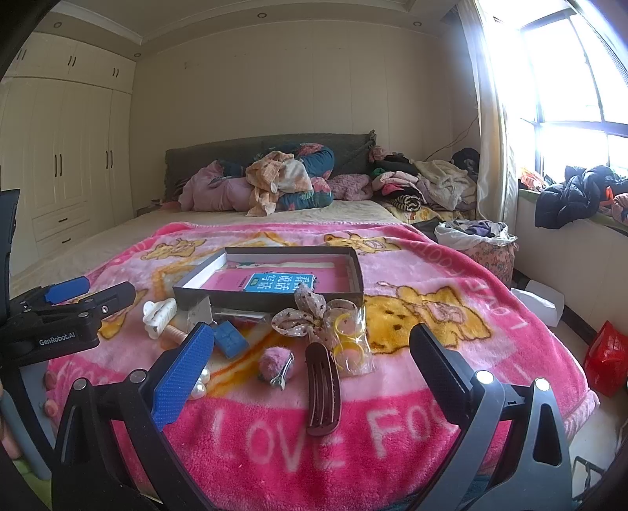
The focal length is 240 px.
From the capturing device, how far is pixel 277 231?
814 mm

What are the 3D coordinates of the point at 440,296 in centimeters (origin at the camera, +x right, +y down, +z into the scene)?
(22.9, 6.8, 38.4)

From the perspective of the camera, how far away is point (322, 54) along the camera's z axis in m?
1.898

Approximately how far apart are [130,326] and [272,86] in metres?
2.590

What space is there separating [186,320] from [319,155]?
145.1 centimetres

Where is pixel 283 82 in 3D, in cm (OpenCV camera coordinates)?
(-29.9, -183.6, 202.8)

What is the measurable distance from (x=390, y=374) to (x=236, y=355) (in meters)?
0.181

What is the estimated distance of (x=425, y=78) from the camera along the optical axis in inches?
75.45

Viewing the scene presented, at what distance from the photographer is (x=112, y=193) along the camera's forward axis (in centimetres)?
205.2

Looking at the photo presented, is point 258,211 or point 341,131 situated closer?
point 258,211

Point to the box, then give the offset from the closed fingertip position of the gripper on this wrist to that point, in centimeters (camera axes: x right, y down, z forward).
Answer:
(267, 301), offset (-6.3, 2.4, 20.3)

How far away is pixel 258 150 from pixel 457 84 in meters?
2.154

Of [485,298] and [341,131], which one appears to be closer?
[485,298]

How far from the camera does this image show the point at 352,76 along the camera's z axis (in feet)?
6.521

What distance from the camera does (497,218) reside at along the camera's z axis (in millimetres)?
1363

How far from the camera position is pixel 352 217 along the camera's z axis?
1.148 meters

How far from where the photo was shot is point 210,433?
0.535ft

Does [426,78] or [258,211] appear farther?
[426,78]
